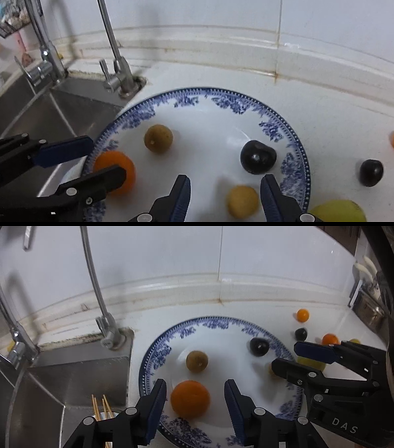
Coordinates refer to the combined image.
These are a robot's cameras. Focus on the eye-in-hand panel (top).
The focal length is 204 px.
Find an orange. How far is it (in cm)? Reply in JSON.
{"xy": [115, 158], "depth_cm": 15.5}
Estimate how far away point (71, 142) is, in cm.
13.3
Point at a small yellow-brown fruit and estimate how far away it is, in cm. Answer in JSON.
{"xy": [242, 201], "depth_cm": 13.8}
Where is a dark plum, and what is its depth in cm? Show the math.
Pixel: (258, 157)
Edge pixels: (241, 150), (272, 166)
Apparent size = √((272 − 241)² + (166 − 150)²) = 35 px
True size ≈ 2.9 cm
Distance = focal length × true size ÷ apparent size = 204 × 2.9 ÷ 35 = 16.9 cm
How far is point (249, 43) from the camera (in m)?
0.274
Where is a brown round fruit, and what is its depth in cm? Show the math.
Pixel: (158, 139)
Edge pixels: (145, 132), (171, 145)
Apparent size = √((171 − 145)² + (145 − 132)²) = 29 px
True size ≈ 2.8 cm
Distance = focal length × true size ÷ apparent size = 204 × 2.8 ÷ 29 = 19.7 cm
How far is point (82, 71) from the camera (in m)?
0.366
